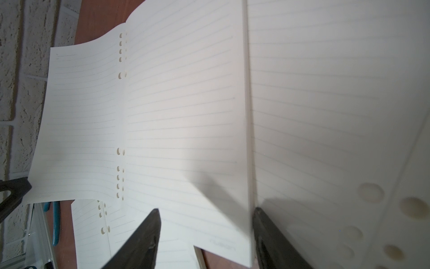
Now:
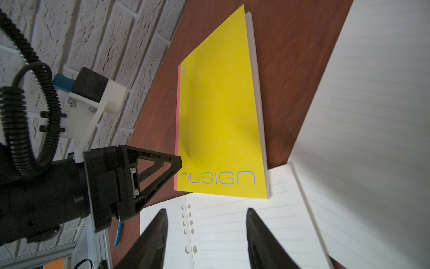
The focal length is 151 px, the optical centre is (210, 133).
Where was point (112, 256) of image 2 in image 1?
[56, 256]
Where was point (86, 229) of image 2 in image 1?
[32, 238]
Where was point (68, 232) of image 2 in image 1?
[12, 245]
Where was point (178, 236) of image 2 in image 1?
[97, 221]
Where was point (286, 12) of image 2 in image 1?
out of view
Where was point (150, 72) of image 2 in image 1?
hidden
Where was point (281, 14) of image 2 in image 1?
out of view
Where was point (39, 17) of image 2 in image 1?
out of view
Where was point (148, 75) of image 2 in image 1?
hidden
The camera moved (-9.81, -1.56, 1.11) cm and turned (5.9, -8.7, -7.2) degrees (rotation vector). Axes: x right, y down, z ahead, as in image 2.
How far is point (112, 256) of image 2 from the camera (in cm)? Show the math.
Match in image 1: (56, 256)
Lens distortion: small, but non-square pixels can throw off triangulation
Depth by eye ~ 35.1 cm
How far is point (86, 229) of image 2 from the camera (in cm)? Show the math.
Match in image 1: (32, 238)
Lens distortion: small, but non-square pixels can throw off triangulation
Depth by eye ~ 49.8 cm
